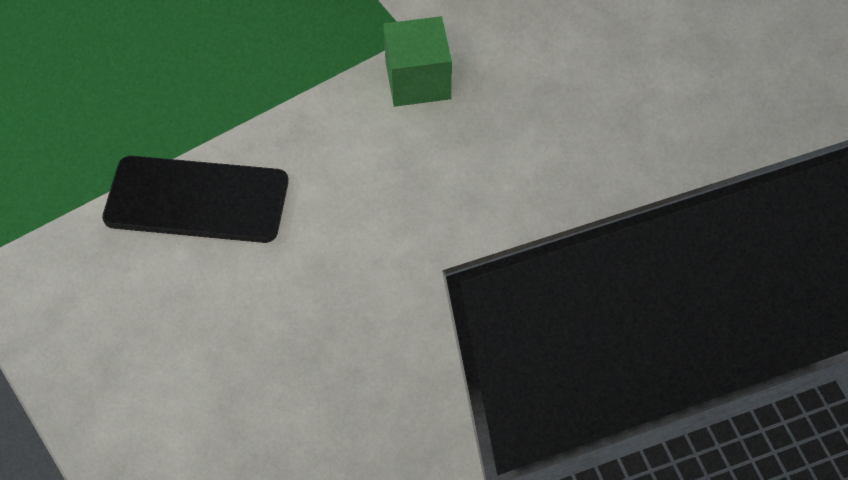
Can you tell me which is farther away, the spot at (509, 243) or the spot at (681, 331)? The spot at (509, 243) is deeper.
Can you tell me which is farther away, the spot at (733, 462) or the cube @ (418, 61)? The cube @ (418, 61) is deeper.
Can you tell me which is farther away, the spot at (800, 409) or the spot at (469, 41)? The spot at (469, 41) is deeper.
